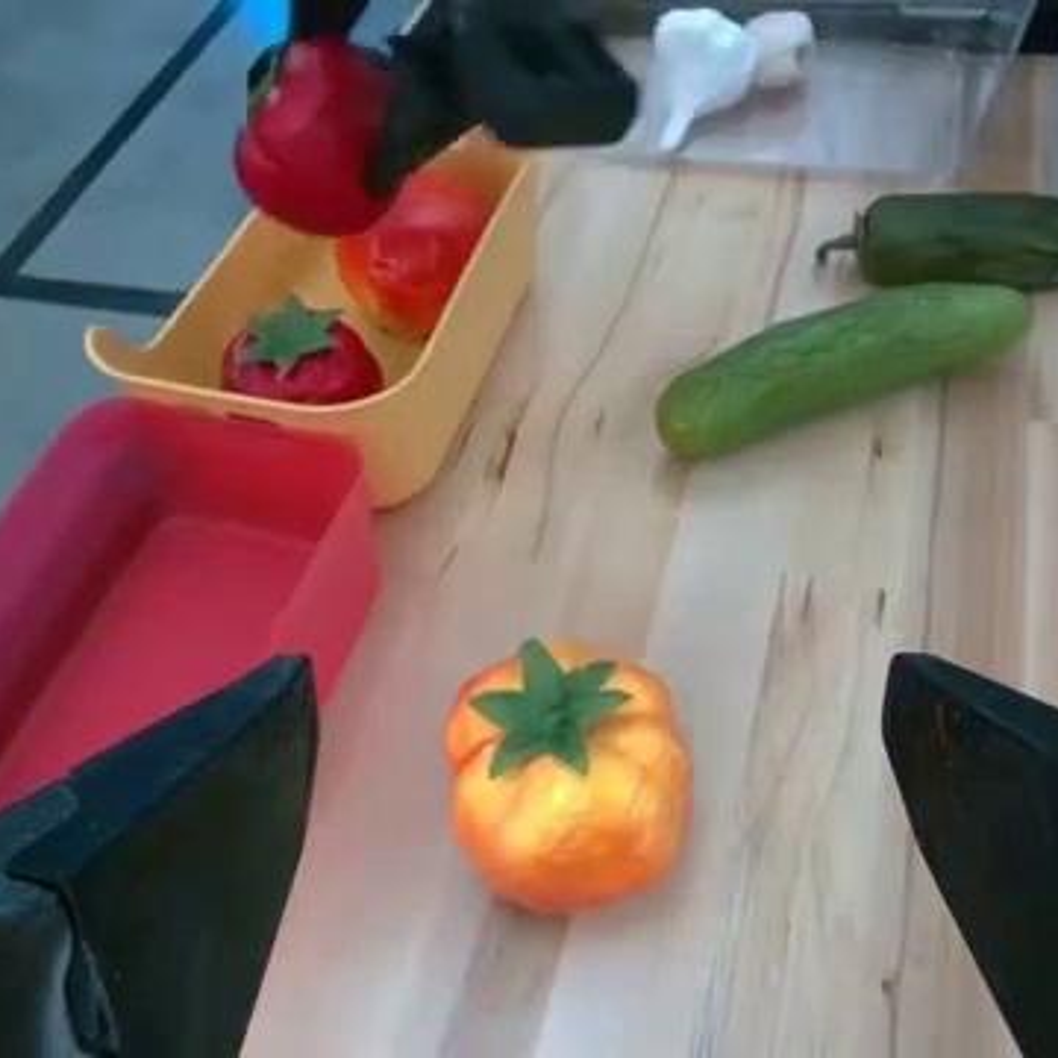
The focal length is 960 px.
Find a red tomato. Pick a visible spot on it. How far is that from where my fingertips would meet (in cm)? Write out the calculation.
Where the fingertips would meet: pixel (603, 706), depth ≈ 11.0 cm
Red tomato: pixel (404, 260), depth ≈ 42.6 cm
Forward = object depth − fingertip depth = 42.6 − 11.0 = 31.6 cm
Right of the fingertips ≈ -6.0 cm
Down from the fingertips ≈ -14.4 cm
Total distance = √(forward² + right² + down²) = √(31.6² + (-6.0)² + (-14.4)²) = 35.2 cm
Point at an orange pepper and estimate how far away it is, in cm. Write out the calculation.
Location: (568, 750)
Edges: (556, 645), (584, 905)
Size in the image = √((584 − 556)² + (905 − 645)²) = 262 px
Real size ≈ 7.5 cm
Distance = focal length × real size / size in the image = 960 × 7.5 / 262 = 27.5 cm
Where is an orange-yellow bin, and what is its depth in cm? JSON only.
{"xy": [274, 263], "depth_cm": 47.4}
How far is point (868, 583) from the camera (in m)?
0.360
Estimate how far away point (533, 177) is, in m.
0.423
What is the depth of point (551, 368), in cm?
44.6
